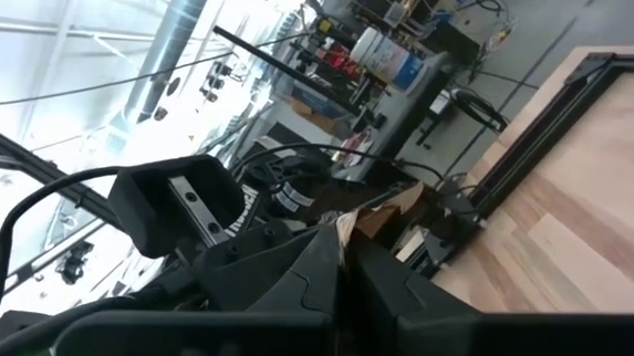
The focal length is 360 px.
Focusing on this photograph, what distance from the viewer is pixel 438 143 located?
3.537 m

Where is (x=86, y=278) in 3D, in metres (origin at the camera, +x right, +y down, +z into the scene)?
(-2.658, 1.155, 4.013)

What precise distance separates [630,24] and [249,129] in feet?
12.171

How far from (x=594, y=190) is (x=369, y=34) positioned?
0.752 m

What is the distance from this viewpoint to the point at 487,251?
599mm

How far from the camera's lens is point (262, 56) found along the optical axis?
892mm

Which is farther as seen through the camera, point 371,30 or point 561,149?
point 371,30

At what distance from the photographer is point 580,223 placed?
0.468 meters

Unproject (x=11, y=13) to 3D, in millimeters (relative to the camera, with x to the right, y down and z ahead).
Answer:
(-2023, -1089, 2279)

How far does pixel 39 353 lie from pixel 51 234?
3.977 metres

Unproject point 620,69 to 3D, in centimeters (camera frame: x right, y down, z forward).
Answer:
(46.2, -16.6, 55.6)

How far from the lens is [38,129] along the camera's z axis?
304.4 centimetres

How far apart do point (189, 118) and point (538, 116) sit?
167.07 inches

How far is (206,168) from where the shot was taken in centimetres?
19.1

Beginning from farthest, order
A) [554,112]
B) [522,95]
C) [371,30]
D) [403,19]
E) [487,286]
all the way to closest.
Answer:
[403,19] → [522,95] → [371,30] → [554,112] → [487,286]

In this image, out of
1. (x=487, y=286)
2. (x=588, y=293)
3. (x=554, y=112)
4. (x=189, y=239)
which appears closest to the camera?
(x=189, y=239)

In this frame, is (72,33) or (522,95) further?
(72,33)

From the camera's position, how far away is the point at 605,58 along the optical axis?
577mm

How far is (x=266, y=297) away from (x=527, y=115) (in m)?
0.783

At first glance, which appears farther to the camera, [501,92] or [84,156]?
[84,156]

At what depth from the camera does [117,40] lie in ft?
10.839

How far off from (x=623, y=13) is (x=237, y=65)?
12.095 ft

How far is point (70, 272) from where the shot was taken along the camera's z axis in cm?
394.2
